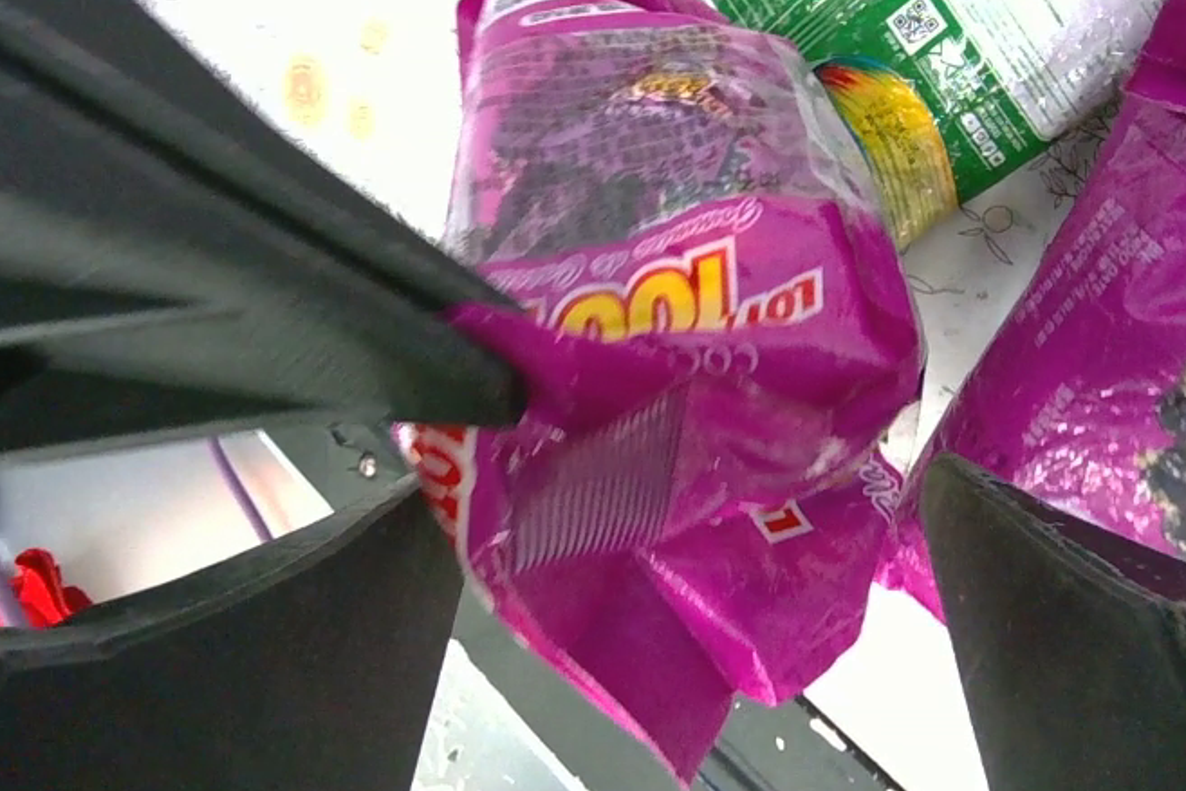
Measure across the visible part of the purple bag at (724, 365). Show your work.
True size: about 5.9 cm
Edges: (479, 340), (917, 386)
Size in the image = sqrt((917 - 479)^2 + (386 - 340)^2) = 440 px
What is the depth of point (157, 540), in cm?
51.0
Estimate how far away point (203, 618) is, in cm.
7.4
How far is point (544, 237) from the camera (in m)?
0.125
